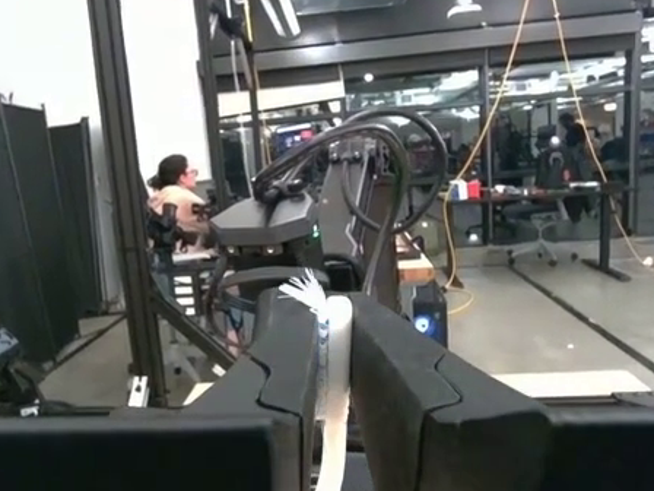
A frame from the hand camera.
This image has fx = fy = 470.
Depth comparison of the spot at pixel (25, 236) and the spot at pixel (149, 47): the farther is the spot at pixel (149, 47).
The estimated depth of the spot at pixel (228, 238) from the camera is 1 ft.
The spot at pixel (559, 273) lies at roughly 13 ft from the camera.
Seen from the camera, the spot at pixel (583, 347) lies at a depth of 9 ft.
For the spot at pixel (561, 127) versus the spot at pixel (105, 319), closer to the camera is the spot at pixel (105, 319).
